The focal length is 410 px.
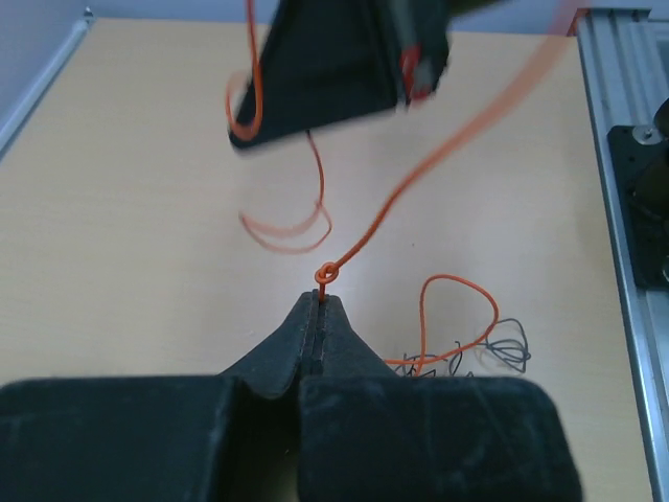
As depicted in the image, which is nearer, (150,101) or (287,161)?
(287,161)

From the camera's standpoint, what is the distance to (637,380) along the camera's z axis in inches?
13.36

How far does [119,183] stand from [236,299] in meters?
0.213

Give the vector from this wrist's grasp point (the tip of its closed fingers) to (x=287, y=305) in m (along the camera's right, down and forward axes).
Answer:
(-0.041, 0.030, 0.240)

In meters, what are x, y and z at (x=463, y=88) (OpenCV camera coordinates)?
(0.159, -0.212, 0.511)

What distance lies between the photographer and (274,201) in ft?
1.466

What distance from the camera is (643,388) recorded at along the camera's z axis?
0.334 metres

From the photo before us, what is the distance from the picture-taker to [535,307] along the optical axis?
37.5 cm

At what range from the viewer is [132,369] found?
14.54 inches

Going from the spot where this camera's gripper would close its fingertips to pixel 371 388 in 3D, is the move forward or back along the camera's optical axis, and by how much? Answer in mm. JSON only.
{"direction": "back", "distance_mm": 116}

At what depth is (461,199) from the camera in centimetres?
43.5

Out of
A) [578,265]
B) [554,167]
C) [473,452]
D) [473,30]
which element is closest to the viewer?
[473,452]

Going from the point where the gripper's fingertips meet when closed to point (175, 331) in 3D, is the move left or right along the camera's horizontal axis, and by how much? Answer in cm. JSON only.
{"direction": "left", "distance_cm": 14.7}

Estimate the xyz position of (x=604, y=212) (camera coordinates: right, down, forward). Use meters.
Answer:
(0.275, -0.045, 0.417)

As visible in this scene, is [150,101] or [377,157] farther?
[150,101]

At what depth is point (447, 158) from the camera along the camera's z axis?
0.460 meters

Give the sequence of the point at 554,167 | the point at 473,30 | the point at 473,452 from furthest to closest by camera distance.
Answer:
the point at 473,30 > the point at 554,167 > the point at 473,452

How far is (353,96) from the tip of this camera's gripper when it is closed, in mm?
86

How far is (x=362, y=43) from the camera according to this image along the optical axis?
0.158 m

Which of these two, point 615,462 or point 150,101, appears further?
point 150,101

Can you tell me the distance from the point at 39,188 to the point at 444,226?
465 mm

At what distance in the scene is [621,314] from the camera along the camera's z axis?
1.205 feet

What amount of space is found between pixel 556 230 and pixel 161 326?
0.400 metres

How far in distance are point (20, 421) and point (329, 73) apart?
161 mm

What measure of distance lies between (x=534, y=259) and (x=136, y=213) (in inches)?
16.57

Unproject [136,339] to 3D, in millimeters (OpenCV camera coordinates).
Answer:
(-189, 78, 382)

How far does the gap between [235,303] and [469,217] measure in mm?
253
